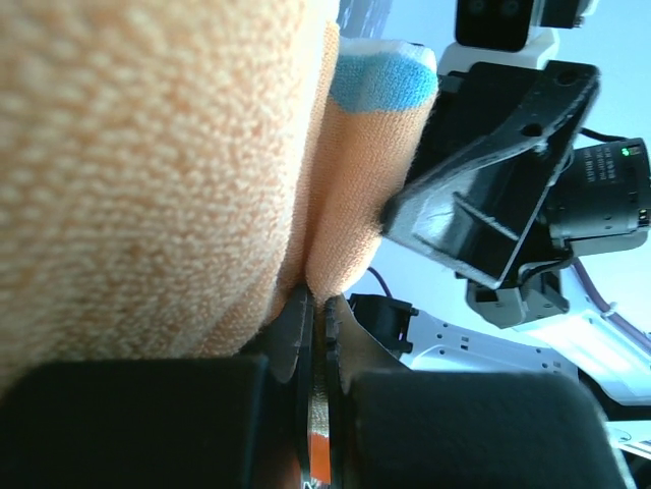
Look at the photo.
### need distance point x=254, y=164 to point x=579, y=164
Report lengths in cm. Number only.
23.0

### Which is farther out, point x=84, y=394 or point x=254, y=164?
point x=254, y=164

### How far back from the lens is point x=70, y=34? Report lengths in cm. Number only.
4.3

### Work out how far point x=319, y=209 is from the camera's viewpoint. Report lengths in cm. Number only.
13.2

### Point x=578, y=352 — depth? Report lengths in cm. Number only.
35.5

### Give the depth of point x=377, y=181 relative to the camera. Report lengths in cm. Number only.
12.2

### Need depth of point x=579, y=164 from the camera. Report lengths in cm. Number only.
23.3

